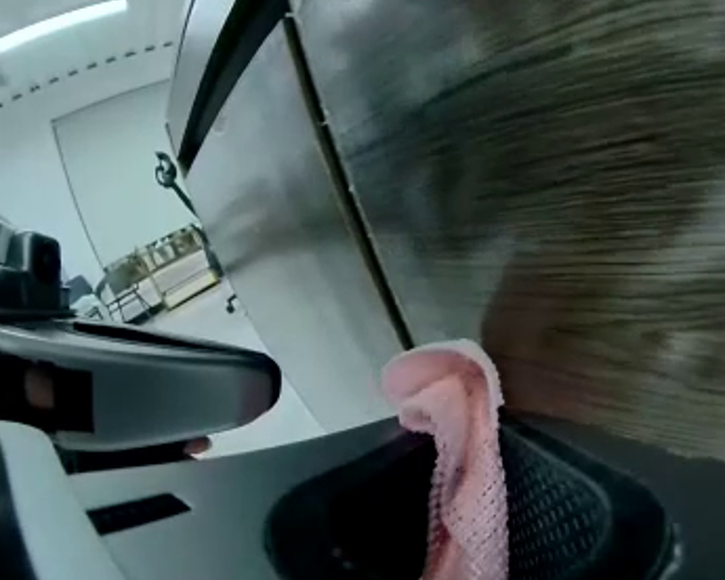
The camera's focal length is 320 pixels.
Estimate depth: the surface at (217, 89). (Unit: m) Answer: The surface at (217, 89) sits about 0.209 m away.
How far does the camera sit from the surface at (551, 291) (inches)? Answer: 3.0 in, roughly.
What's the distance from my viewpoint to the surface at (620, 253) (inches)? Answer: Roughly 2.2 in from the viewpoint.
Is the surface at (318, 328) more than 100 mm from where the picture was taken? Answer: Yes
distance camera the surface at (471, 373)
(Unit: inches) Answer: About 3.7 in.
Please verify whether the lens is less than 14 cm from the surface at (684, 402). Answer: Yes
